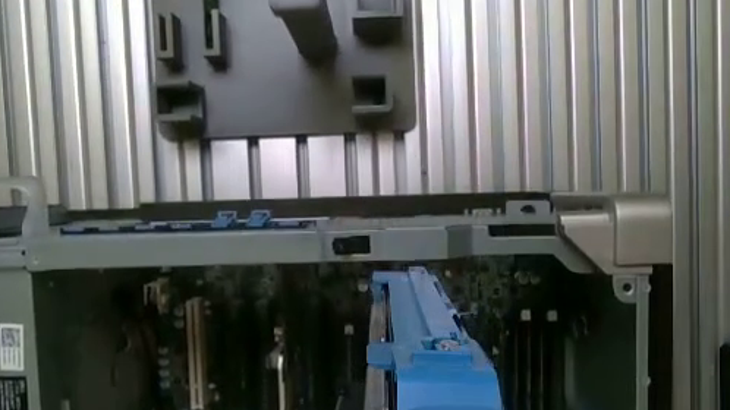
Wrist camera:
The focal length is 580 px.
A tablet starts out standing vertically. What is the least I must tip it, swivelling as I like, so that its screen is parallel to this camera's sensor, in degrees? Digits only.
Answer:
89
